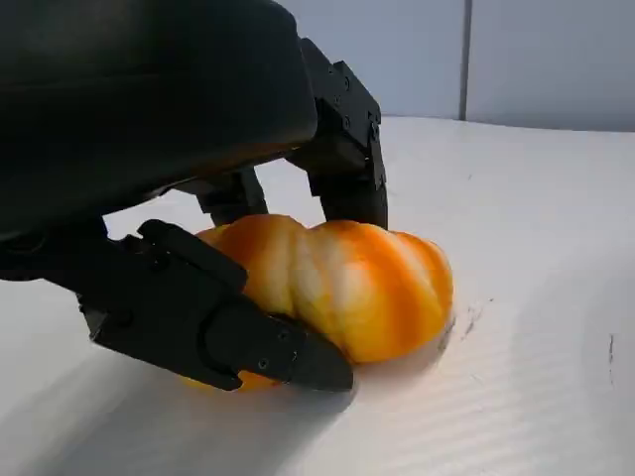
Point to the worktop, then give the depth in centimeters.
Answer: column 536, row 298, 16.4 centimetres
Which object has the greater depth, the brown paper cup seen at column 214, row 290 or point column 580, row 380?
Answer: There isn't a brown paper cup in this view.
